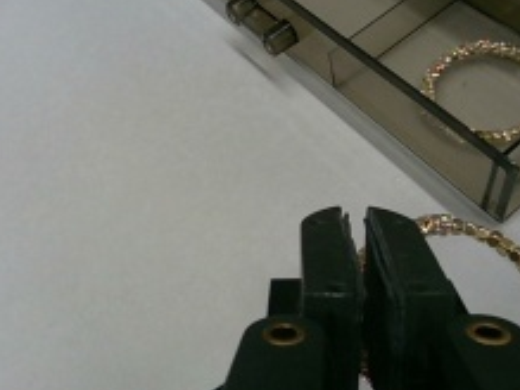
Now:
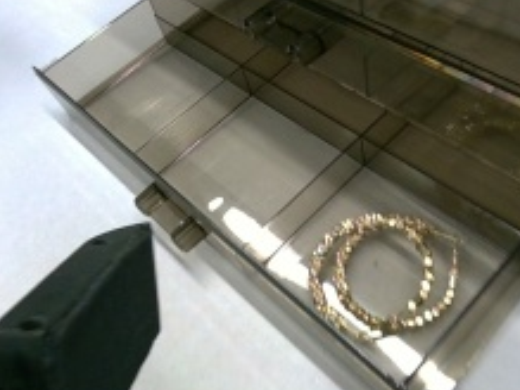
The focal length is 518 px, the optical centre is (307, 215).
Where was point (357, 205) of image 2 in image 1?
[448, 36]
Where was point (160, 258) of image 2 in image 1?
[243, 68]
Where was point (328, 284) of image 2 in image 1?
hidden
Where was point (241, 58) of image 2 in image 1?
out of view
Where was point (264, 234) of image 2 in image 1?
hidden
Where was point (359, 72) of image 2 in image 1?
out of view
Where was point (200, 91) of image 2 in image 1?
out of view
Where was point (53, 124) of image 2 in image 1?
out of view
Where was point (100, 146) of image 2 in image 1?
out of view
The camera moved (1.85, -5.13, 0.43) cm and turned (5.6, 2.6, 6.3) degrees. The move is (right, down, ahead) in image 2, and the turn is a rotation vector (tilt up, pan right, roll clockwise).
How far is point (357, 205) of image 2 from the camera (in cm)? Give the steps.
Match in image 1: (448, 36)
Lens distortion: small
With the camera's turn undone = (448, 36) rotated by (-5.6, -2.6, -6.3) degrees = (402, 80)
Parallax in y = 80 − 205 = -125 px
Pixels from centre = 80 − 215 = -135 px
Depth = (focal length × move down − pixels from centre × move ahead) / parallax = (518 × (-5.13) − (-135) × 0.43) / (-125) = (-2657.34 − (-58.05)) / (-125) = -2599.29 / (-125) = 20.8 cm
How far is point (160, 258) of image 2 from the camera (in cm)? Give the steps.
Match in image 1: (243, 68)
Lens distortion: small
With the camera's turn undone = (243, 68) rotated by (-5.6, -2.6, -6.3) degrees = (208, 129)
Parallax in y = 129 − 258 = -129 px
Pixels from centre = 129 − 215 = -86 px
Depth = (focal length × move down − pixels from centre × move ahead) / parallax = (518 × (-5.13) − (-86) × 0.43) / (-129) = (-2657.34 − (-36.98)) / (-129) = -2620.36 / (-129) = 20.3 cm
